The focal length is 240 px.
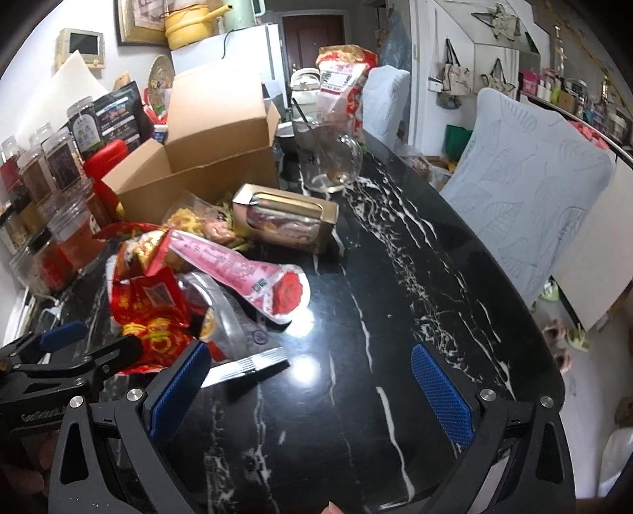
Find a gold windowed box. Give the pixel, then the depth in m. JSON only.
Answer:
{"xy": [285, 218], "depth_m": 0.229}

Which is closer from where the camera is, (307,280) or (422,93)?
(307,280)

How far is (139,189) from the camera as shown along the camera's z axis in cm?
25.4

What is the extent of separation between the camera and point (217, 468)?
118mm

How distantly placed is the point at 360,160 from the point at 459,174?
0.488 metres

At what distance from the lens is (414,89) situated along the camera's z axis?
143.6 centimetres

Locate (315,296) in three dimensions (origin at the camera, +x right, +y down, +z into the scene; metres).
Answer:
(0.003, 0.024, 0.218)

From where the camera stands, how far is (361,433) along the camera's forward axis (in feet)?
0.440

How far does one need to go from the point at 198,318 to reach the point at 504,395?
264 mm

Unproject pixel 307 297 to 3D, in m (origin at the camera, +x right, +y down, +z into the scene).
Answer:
(-0.004, 0.024, 0.217)

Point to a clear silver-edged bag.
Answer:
(237, 348)

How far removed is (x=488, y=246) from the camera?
47.4cm

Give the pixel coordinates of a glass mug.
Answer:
(332, 157)

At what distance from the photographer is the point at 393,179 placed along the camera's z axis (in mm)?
365

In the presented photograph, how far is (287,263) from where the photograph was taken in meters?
0.250

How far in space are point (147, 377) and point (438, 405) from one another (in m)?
0.221

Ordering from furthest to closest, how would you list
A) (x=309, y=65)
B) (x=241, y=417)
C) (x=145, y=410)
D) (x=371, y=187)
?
(x=309, y=65), (x=371, y=187), (x=241, y=417), (x=145, y=410)

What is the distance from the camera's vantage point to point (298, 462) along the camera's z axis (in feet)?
0.404

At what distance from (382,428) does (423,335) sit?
8.2 centimetres

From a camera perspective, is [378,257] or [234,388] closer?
[234,388]
